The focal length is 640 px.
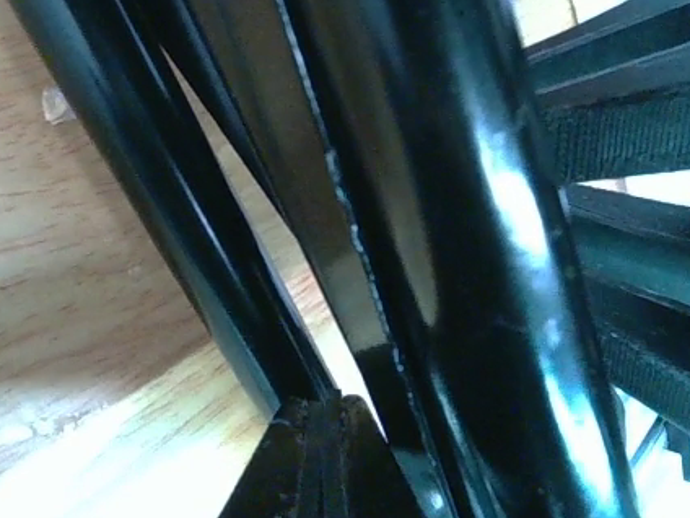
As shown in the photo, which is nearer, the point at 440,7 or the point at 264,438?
the point at 440,7

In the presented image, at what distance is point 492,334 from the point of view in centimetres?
6.5

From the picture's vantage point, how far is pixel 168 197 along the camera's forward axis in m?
0.090

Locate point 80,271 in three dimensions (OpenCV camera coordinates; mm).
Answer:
(-38, 2, 90)

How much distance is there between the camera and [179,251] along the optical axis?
0.094 m

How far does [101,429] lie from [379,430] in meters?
0.043

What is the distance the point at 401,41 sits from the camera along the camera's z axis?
53 millimetres

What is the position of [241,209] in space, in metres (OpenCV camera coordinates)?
(-0.016, -0.008, 0.099)

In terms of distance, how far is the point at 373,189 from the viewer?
0.206 feet

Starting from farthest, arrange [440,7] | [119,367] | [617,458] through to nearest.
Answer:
[119,367]
[617,458]
[440,7]

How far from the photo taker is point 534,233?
0.202 feet

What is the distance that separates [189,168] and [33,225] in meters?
0.022

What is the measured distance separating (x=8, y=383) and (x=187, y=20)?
55 mm

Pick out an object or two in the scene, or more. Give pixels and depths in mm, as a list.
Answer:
- black legs (454, 147): 57 mm

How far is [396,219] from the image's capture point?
0.063 meters

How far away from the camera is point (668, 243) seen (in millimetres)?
110

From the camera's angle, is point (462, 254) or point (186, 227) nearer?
point (462, 254)

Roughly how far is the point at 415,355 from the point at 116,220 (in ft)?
0.162
